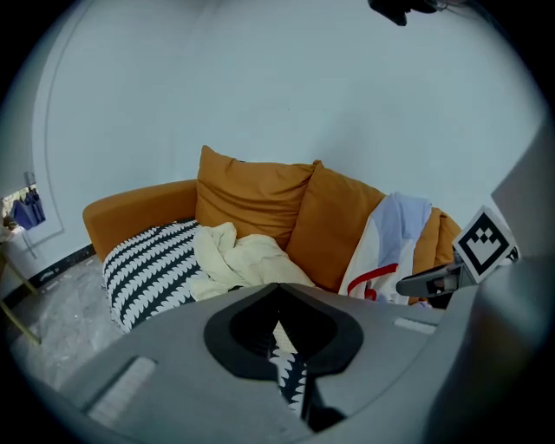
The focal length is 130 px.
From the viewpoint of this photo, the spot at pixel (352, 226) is 28.4 centimeters away.
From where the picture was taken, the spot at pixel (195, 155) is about 72.4 centimeters away.
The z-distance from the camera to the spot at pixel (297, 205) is 37.2 centimeters.
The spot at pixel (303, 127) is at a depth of 47.4 centimeters.
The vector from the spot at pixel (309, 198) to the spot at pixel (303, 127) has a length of 36.0 centimeters.
